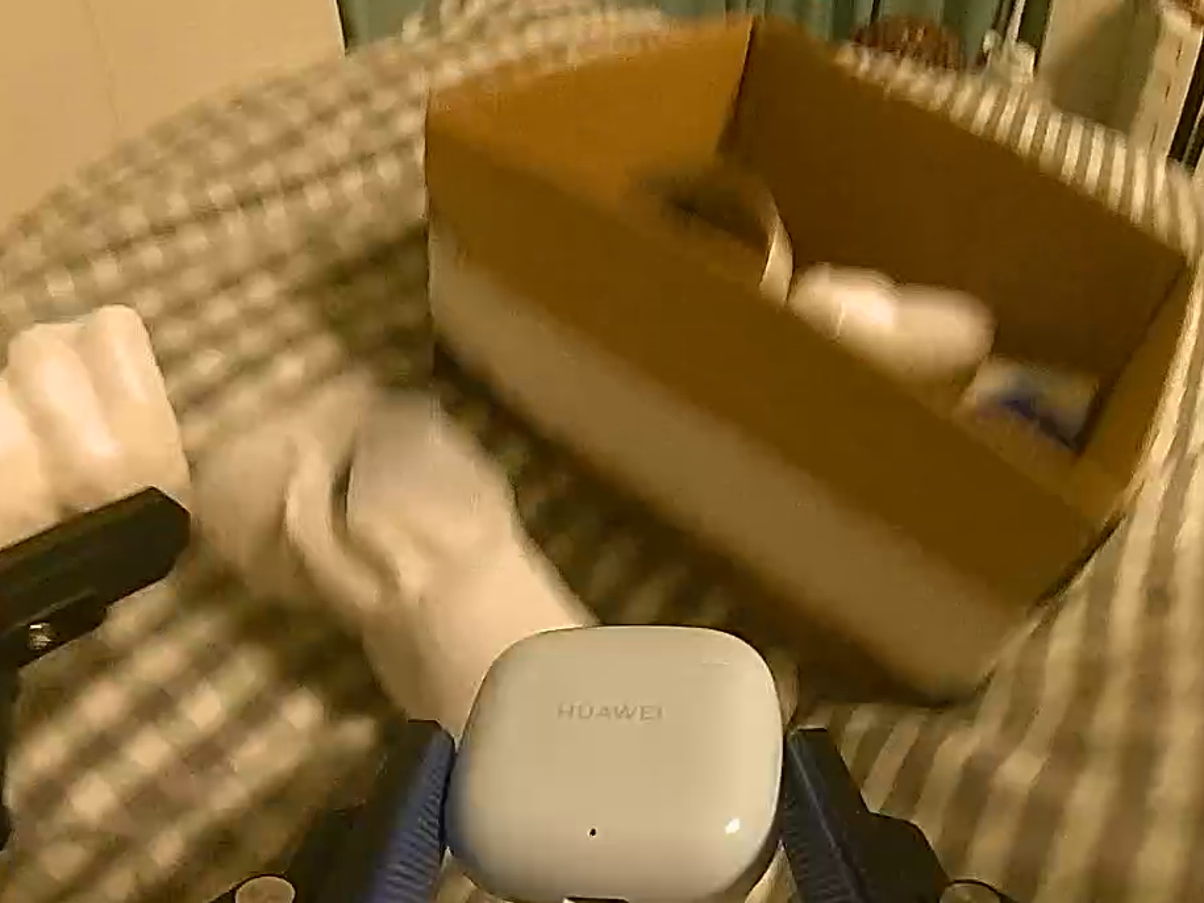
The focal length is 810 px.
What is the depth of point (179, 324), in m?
0.245
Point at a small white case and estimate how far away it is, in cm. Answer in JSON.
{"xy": [615, 775], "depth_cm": 10.4}
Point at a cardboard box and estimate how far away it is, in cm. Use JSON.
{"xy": [921, 532], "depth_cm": 19.0}
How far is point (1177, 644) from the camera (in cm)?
18.0
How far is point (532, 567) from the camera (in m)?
0.192
